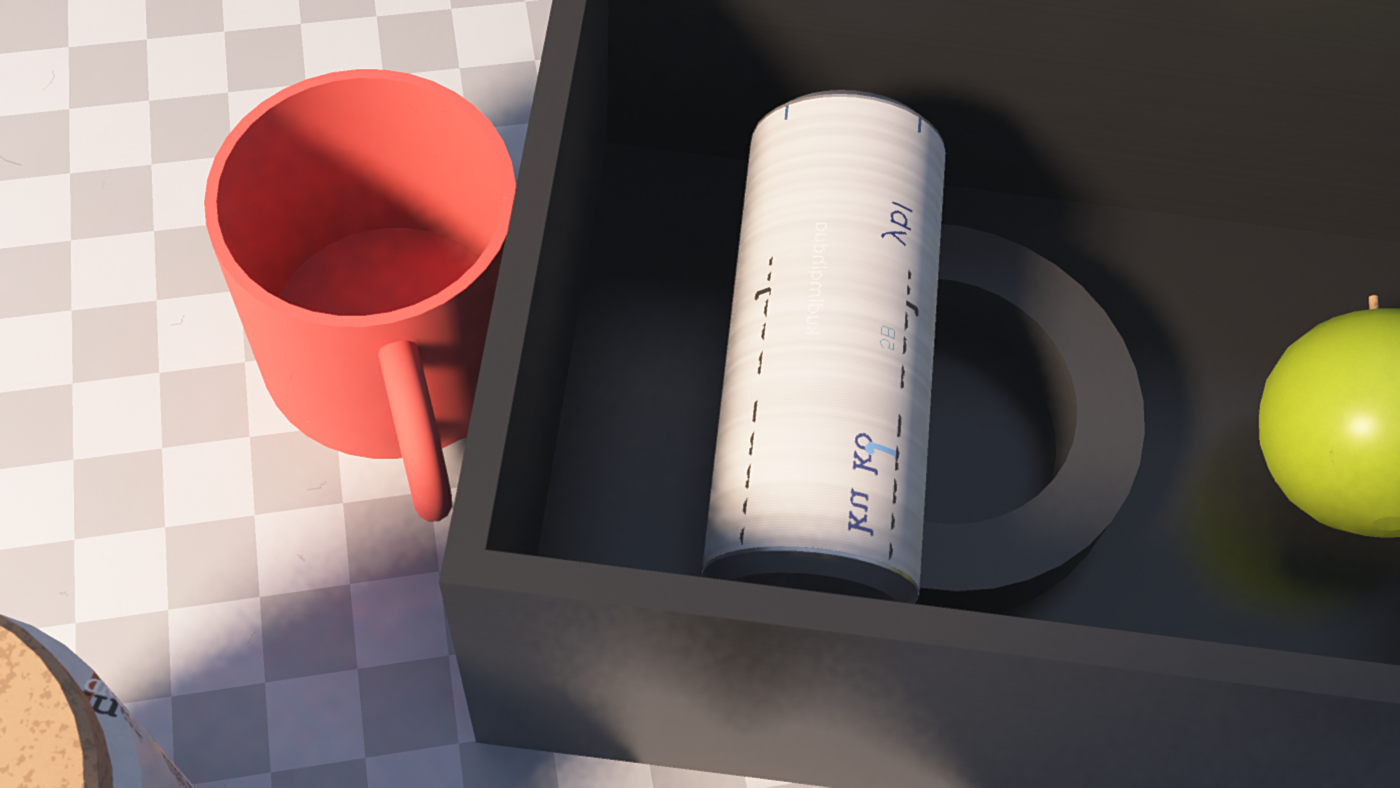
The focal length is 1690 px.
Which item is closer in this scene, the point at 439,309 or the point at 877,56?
the point at 439,309

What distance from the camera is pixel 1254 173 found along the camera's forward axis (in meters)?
0.505

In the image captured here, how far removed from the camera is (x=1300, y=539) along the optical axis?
1.575ft

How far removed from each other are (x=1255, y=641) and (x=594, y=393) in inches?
7.76

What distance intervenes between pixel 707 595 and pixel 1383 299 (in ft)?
0.929

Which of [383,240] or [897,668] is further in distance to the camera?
[383,240]

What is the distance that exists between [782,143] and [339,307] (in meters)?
0.144

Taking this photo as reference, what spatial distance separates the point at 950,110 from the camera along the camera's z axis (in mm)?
494

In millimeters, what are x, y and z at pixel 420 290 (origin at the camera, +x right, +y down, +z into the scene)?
(-83, -31, 499)

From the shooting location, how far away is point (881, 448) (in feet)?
1.322

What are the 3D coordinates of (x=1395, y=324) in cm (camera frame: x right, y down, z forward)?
(18.3, -1.8, 44.4)

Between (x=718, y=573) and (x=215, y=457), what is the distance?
16.0 centimetres

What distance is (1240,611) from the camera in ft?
1.539

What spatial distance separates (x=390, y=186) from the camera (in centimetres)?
48.9

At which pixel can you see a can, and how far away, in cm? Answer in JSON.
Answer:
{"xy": [830, 352], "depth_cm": 40.9}

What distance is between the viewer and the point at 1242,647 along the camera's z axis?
340 millimetres

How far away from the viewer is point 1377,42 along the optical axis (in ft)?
1.470

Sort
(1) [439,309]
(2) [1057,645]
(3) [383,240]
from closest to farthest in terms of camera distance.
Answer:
(2) [1057,645], (1) [439,309], (3) [383,240]
